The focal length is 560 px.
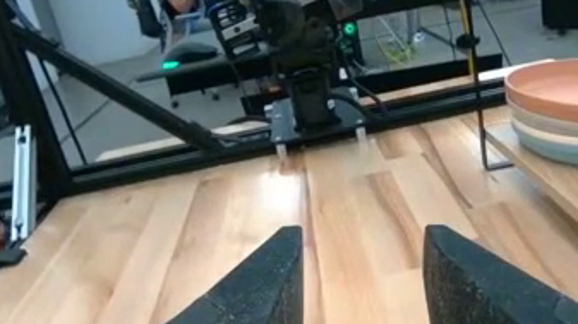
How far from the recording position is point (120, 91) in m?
0.75

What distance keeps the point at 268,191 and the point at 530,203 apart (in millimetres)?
286

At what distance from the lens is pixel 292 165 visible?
0.69 m

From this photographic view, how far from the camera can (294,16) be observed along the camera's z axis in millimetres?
553

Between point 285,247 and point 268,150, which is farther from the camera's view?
point 268,150

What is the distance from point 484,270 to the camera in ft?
0.27

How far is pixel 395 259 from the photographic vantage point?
1.485 feet

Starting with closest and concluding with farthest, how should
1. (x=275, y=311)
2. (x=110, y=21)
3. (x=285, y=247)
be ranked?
(x=275, y=311), (x=285, y=247), (x=110, y=21)

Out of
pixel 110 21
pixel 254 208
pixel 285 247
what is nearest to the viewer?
pixel 285 247

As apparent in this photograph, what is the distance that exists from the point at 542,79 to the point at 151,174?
0.50 metres

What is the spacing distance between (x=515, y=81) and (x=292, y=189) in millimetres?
261

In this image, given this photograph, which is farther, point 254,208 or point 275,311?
point 254,208

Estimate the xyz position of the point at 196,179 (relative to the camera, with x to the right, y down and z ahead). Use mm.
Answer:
(-118, 22, 729)

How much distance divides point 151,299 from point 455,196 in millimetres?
292

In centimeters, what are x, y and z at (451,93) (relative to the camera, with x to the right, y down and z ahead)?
(22.7, -9.5, 76.2)

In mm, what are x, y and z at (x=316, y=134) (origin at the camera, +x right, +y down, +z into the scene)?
(37, -36, 727)

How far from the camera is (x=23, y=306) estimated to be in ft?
1.69

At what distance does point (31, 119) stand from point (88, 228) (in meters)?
0.19

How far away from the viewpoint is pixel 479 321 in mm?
77

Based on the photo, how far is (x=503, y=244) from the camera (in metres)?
0.44

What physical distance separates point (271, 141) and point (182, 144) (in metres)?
0.14

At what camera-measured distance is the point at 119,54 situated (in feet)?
16.09

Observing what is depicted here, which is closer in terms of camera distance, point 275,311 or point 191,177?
point 275,311
